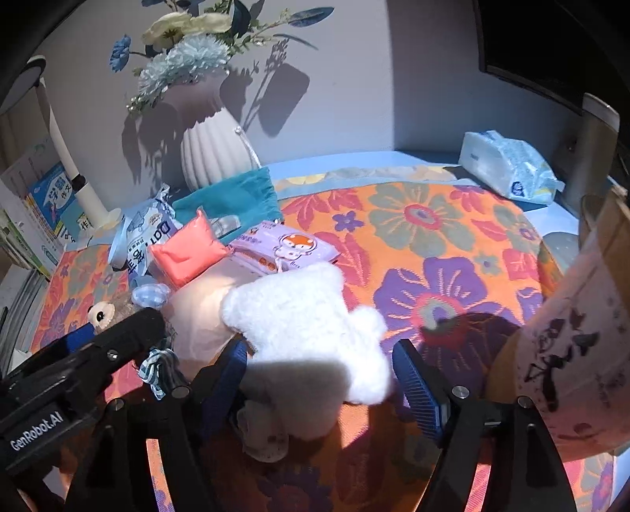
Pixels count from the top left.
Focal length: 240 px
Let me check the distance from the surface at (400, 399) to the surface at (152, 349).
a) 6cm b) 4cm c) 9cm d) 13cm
d)
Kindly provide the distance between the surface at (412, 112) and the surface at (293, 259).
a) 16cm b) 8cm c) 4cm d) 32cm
d)
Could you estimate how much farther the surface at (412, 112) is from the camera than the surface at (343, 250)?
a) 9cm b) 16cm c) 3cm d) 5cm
a)
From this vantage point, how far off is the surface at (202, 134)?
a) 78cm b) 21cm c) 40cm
b)
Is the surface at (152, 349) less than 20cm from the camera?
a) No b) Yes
b)
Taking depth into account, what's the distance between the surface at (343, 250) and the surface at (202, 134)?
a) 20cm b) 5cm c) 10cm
a)
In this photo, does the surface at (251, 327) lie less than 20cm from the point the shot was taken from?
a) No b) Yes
b)
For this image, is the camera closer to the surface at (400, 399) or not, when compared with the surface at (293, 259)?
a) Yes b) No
a)
